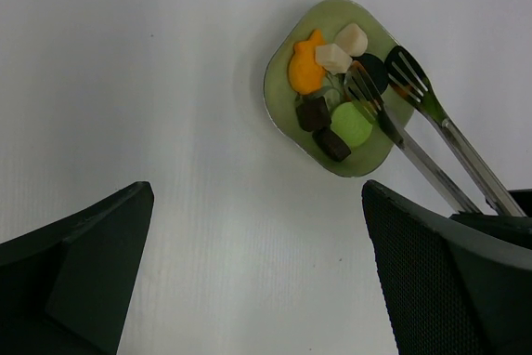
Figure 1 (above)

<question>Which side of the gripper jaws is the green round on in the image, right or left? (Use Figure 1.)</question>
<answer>right</answer>
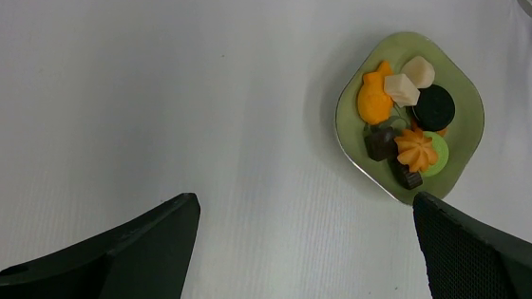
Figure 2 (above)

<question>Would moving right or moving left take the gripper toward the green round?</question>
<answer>right</answer>
